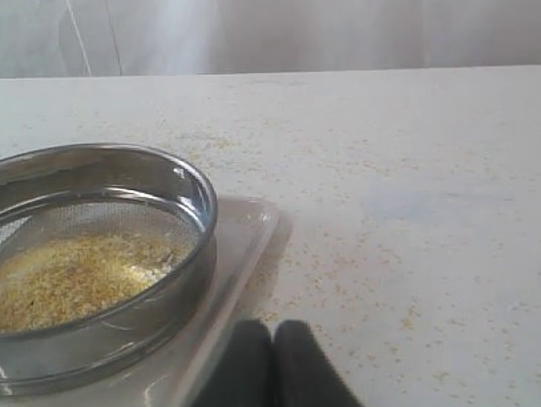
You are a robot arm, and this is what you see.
(1) Who is nearer to the camera, pixel (202, 295) or pixel (238, 177)?
A. pixel (202, 295)
B. pixel (238, 177)
Solution: A. pixel (202, 295)
(2) 20 centimetres — is pixel (174, 334) closer than that to the camera?
A. No
B. Yes
Solution: A. No
(3) Check if pixel (193, 61) is closer to camera than pixel (157, 397).
A. No
B. Yes
Solution: A. No
(4) Give me the range from the camera to pixel (299, 389).
A. 5.1 centimetres
B. 9.1 centimetres
Solution: B. 9.1 centimetres
(5) Please tell me the depth of pixel (451, 186) as seen from the camera.
A. 74.7 centimetres
B. 112.0 centimetres
C. 49.8 centimetres
Solution: C. 49.8 centimetres
